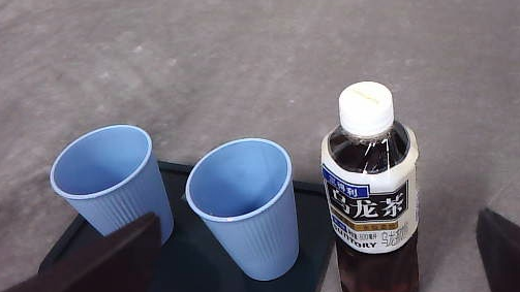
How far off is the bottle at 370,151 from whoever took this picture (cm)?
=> 26.9 cm from the camera.
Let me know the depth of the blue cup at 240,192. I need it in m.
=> Estimated at 0.412 m.
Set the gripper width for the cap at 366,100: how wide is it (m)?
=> roughly 0.030 m
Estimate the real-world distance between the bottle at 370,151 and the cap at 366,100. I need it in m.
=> They're about 0.030 m apart.
